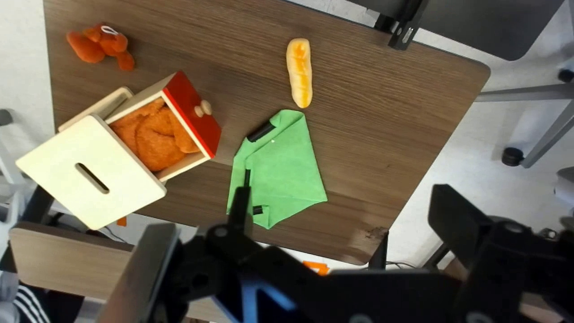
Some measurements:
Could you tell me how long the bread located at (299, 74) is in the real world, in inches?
About 4.0 in
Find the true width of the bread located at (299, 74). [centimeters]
About 3.3 cm
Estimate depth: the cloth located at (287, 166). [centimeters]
About 57.8 cm
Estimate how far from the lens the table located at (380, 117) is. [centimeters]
About 52.2 cm
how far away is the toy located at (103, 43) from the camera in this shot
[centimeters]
About 46.5 cm
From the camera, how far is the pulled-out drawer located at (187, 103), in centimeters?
About 45.5 cm
